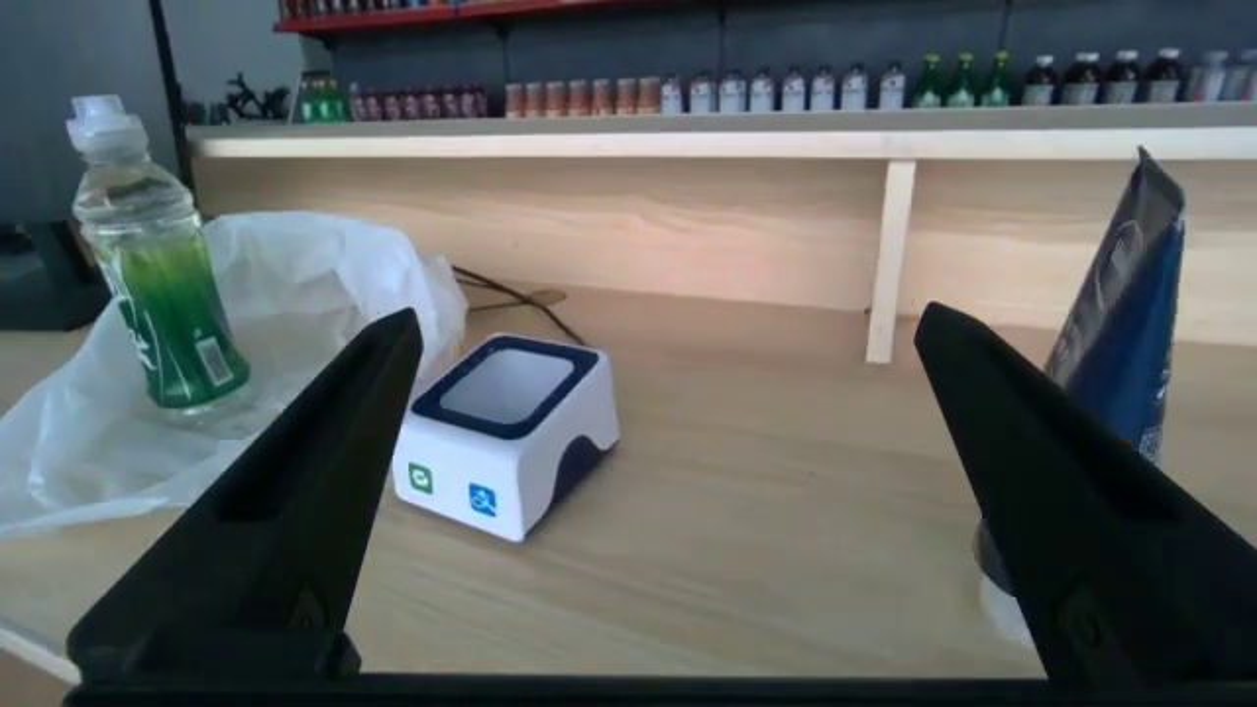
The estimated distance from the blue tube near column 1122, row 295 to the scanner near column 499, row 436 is 28 cm.
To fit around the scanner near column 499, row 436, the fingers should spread 14 cm.
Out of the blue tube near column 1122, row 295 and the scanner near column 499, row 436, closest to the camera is the blue tube.
